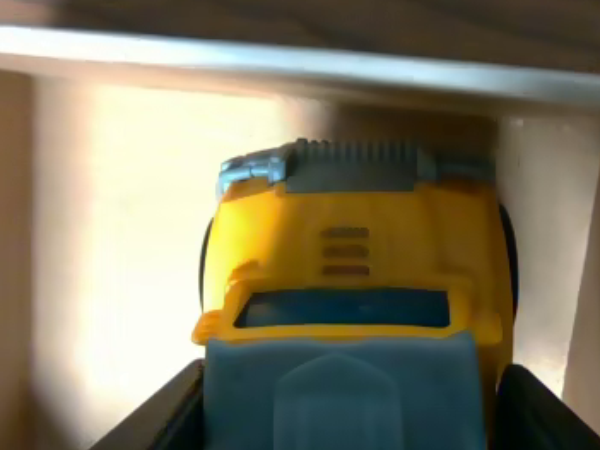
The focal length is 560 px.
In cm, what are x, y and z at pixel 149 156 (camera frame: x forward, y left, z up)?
(18.6, 4.9, 2.2)

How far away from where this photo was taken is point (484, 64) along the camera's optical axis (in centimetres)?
15.6

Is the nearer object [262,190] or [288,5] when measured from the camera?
[262,190]

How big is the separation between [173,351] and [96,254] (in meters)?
0.042

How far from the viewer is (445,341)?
7.9 cm

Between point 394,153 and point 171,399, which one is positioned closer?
point 171,399

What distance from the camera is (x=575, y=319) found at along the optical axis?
0.517 ft

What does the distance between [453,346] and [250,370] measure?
0.030 meters

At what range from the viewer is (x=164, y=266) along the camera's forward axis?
19.1 cm

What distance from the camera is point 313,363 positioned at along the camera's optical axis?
3.24 inches

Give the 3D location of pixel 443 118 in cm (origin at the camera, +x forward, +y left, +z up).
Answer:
(15.9, -4.2, 3.1)

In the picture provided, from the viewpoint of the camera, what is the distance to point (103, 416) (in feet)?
0.675

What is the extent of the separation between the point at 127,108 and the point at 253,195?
0.097m

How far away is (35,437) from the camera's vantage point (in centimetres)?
21.1

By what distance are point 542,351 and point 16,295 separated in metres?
0.170

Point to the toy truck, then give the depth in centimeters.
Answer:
(359, 272), 9.6 centimeters

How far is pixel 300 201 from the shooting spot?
0.103 m

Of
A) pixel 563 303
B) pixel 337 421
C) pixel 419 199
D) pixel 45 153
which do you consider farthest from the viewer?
pixel 45 153
